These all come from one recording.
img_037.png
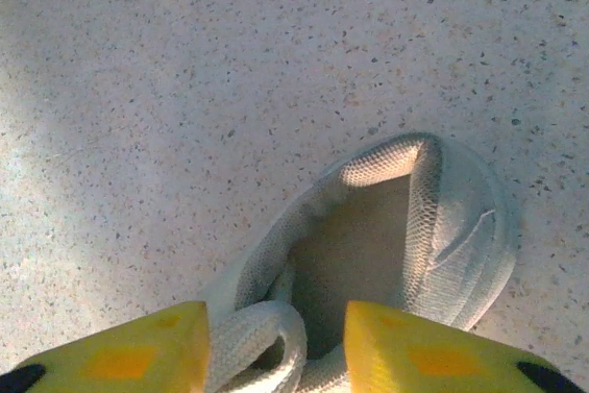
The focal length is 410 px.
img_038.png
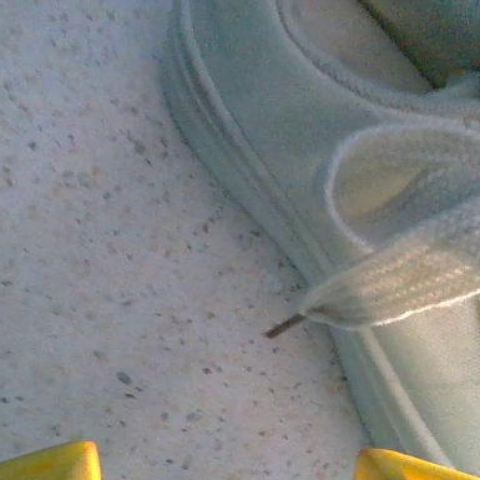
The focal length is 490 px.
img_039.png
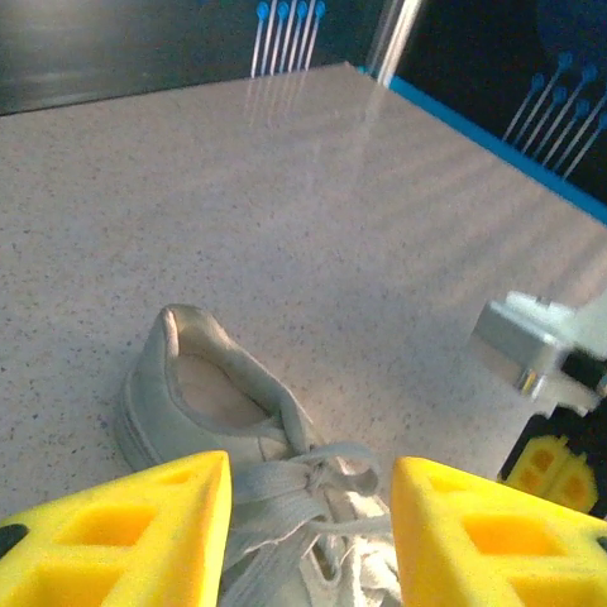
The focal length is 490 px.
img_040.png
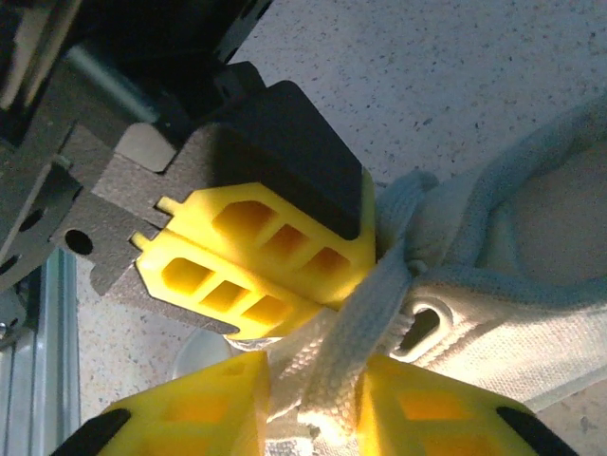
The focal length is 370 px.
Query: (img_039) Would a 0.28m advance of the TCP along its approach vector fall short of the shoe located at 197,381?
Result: nope
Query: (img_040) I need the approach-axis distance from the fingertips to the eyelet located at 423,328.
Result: approx. 0.011m
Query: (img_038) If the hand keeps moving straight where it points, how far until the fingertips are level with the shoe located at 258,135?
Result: approx. 0.075m
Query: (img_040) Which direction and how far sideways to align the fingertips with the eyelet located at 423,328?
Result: right by 0.031m
